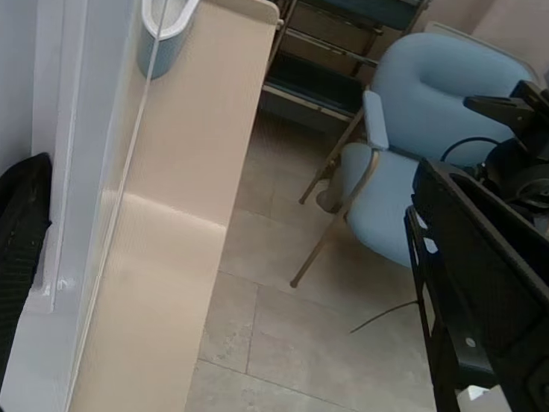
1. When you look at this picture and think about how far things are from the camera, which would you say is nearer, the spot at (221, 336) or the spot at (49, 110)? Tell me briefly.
Should be the spot at (49, 110).
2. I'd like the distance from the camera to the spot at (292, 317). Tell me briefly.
I'd say 1.67 m.
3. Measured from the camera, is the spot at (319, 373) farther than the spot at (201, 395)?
yes
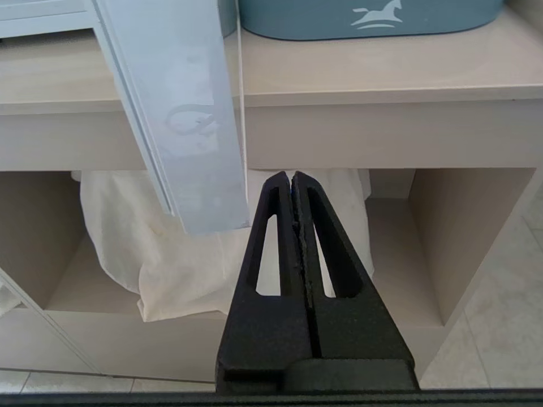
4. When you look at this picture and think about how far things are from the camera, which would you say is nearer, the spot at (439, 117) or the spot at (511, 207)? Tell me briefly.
Should be the spot at (439, 117).
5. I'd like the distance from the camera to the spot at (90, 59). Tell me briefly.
I'd say 0.44 m.
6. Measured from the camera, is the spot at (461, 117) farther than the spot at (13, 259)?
no
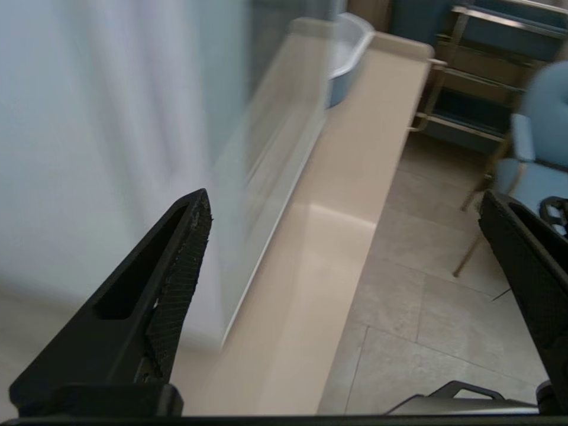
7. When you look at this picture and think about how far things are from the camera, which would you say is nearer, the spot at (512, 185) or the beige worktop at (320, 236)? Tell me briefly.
Should be the beige worktop at (320, 236).
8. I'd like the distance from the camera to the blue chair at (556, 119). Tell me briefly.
I'd say 1.30 m.
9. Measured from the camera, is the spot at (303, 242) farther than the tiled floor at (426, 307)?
no
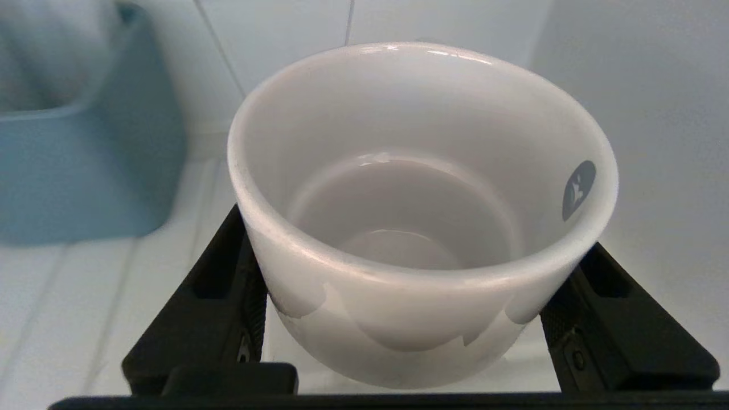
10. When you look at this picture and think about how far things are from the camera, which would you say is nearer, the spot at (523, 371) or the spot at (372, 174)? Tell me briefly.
Should be the spot at (372, 174).
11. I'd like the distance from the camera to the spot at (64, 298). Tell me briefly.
I'd say 0.17 m.
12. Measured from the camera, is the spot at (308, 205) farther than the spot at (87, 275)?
no
